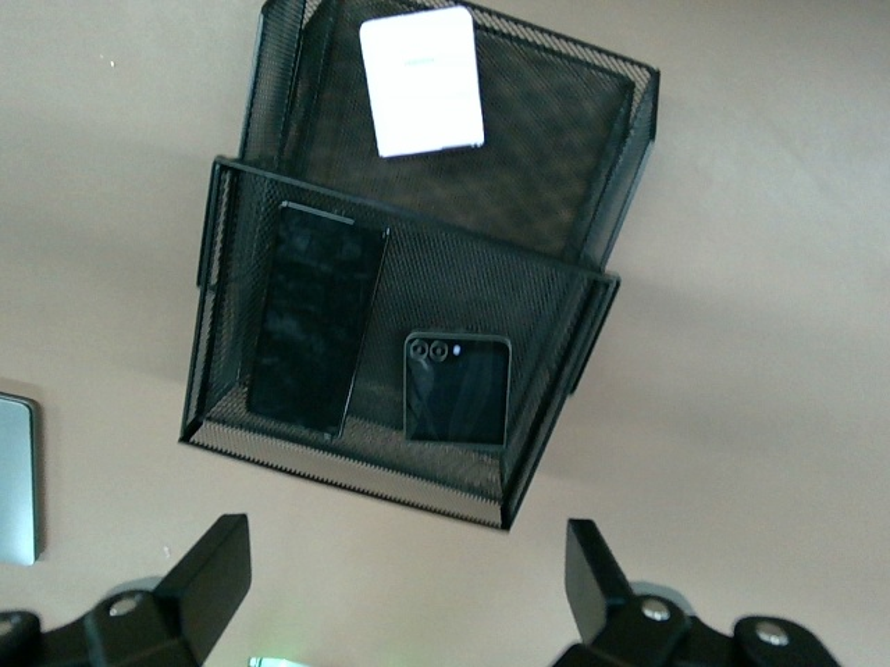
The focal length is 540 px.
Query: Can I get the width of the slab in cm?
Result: About 7.0 cm
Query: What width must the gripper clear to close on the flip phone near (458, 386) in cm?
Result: About 7.0 cm
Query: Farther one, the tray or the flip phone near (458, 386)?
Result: The tray
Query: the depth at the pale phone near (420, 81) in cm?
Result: About 36.1 cm
